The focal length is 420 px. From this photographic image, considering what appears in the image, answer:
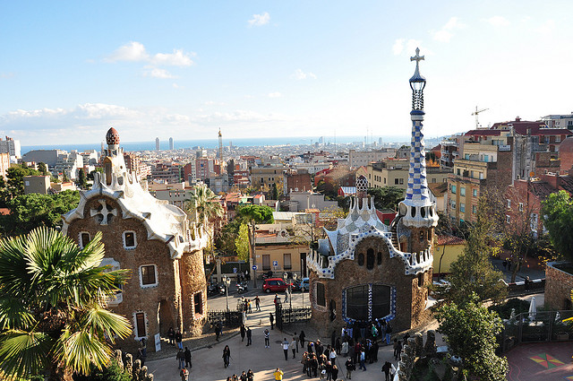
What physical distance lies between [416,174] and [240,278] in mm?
18598

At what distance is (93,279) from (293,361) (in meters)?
13.6

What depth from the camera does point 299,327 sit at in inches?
1104

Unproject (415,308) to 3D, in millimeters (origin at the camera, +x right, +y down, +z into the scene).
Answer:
(8320, 7600, 27125)

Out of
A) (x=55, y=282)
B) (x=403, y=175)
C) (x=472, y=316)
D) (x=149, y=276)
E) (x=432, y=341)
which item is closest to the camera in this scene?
(x=55, y=282)

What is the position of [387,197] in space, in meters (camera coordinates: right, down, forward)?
(14.10, 1.00, 59.06)

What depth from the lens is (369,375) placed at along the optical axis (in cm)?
2194

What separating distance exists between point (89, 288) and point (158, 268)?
38.4 feet

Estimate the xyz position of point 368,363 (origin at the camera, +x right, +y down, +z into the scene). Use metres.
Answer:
(4.50, 9.49, 23.16)

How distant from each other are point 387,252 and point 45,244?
18.5 m

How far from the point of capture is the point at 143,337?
25.8m

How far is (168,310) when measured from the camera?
26.7 m

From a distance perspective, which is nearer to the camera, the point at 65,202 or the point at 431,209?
the point at 431,209

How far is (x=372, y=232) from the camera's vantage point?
25.3 m

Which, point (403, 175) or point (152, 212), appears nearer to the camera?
point (152, 212)

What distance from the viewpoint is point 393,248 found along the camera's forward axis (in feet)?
84.9

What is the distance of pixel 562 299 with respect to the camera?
2658 cm

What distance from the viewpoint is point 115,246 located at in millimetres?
25062

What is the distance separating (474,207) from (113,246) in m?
41.7

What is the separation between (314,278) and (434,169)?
49.0 metres

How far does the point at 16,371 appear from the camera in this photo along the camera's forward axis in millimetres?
13188

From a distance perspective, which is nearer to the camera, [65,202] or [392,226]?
[392,226]

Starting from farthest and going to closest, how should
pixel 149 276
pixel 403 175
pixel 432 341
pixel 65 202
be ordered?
pixel 403 175 → pixel 65 202 → pixel 149 276 → pixel 432 341
